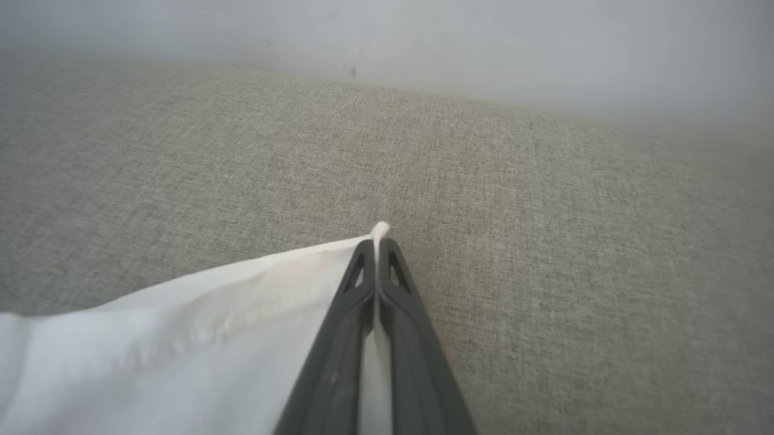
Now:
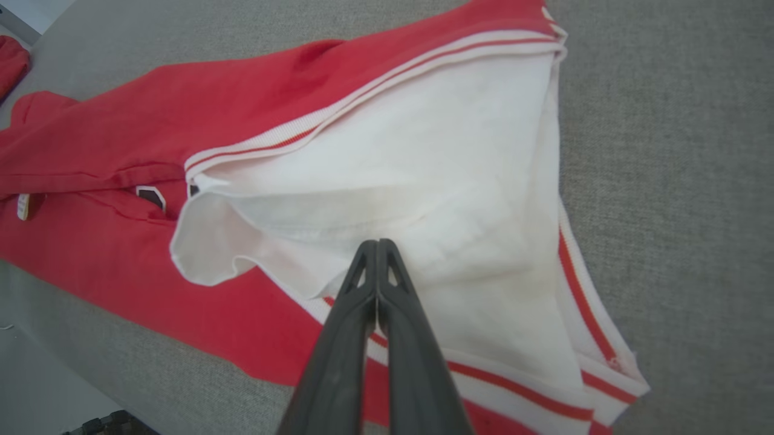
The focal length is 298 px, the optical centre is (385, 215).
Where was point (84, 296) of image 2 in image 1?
out of view
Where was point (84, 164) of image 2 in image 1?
out of view
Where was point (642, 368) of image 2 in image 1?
out of view
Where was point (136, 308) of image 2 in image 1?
out of view
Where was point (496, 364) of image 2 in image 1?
out of view
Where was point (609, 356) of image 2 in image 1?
out of view
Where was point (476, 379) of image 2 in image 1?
out of view
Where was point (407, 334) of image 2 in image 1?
on the gripper
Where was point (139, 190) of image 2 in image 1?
out of view
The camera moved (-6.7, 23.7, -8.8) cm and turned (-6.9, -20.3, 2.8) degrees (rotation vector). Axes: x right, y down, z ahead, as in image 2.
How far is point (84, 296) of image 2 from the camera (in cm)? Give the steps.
In image 1: out of view, so can't triangulate
Depth by eye ≈ 16.5 cm
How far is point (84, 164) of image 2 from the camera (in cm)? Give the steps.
In image 1: out of view, so can't triangulate
Depth by eye ≈ 16.8 cm
